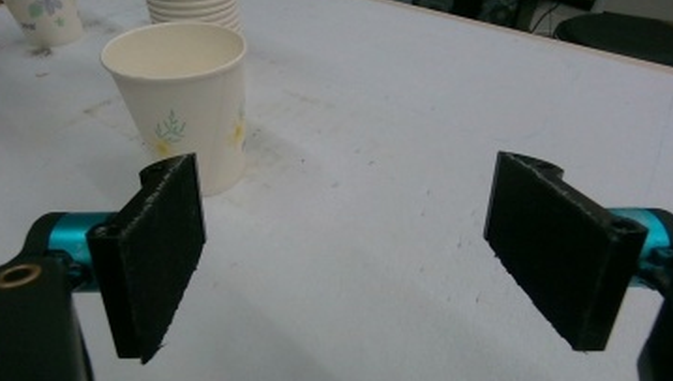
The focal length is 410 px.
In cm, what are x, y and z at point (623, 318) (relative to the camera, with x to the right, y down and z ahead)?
(13.0, 5.8, 19.0)

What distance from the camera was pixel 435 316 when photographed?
185 mm

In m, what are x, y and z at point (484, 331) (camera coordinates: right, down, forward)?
(0.065, 0.062, 0.181)

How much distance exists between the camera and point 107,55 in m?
0.202

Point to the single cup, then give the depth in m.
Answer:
(182, 98), 0.196 m

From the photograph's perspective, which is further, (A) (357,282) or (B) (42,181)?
(B) (42,181)

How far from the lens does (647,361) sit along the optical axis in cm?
7.2

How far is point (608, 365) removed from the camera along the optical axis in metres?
0.172

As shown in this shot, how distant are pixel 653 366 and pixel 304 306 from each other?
13.7 centimetres

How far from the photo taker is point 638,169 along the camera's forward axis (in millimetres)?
273

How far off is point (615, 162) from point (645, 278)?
0.237 m

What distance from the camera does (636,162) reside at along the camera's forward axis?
278 mm

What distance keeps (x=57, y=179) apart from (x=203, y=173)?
0.101 m

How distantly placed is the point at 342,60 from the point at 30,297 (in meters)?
0.354

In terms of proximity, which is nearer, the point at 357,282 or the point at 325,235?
the point at 357,282

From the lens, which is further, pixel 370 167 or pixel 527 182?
pixel 370 167

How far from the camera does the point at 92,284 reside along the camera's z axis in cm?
7.5

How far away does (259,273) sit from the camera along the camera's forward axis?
19.9 centimetres
